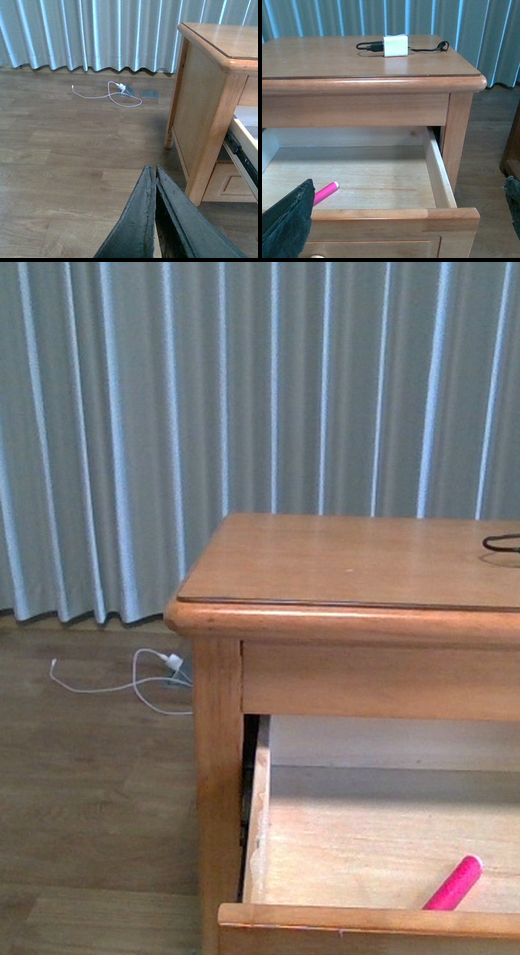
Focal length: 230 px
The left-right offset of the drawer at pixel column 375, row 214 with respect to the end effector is 21 mm left.
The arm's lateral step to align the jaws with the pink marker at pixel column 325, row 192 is 121 mm left.
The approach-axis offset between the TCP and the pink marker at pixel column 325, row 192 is 238 mm.
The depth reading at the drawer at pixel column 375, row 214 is 249 mm.
